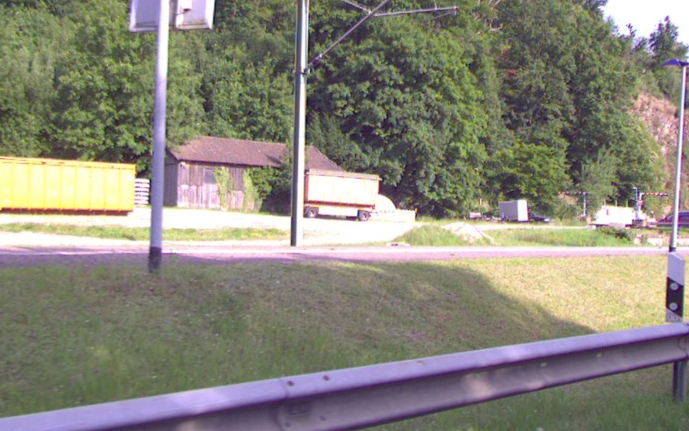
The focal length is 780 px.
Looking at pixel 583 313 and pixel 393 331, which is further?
pixel 583 313

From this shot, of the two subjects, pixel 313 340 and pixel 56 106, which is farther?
pixel 56 106

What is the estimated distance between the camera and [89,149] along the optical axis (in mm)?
60911

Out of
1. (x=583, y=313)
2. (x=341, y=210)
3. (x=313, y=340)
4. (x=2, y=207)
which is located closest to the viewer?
(x=313, y=340)

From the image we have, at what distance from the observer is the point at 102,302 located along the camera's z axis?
6292 millimetres

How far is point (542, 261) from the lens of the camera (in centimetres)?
1269

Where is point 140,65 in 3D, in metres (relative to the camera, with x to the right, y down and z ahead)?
(-16.52, -11.65, 62.70)

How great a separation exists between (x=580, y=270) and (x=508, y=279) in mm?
2411

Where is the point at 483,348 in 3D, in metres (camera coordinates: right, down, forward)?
(1.47, 1.36, 8.28)

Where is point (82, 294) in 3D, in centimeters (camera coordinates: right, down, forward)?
(-214, 62, 629)

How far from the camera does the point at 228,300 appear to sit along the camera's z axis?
281 inches

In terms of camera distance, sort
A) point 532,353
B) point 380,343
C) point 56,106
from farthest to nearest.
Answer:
point 56,106 > point 532,353 > point 380,343

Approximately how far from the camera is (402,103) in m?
76.7

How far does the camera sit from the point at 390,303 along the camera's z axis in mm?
8499

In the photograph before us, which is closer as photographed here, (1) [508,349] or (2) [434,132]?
(1) [508,349]

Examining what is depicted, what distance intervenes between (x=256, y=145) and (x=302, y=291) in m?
60.6

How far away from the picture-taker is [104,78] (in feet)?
218

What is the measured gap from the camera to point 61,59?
69.4 metres

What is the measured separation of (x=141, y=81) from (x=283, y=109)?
1845 cm

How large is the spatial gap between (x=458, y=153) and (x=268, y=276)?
73.2 m

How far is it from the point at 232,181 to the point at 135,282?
5580 centimetres

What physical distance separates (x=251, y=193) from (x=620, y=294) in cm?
5203

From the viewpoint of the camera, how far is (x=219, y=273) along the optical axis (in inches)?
304
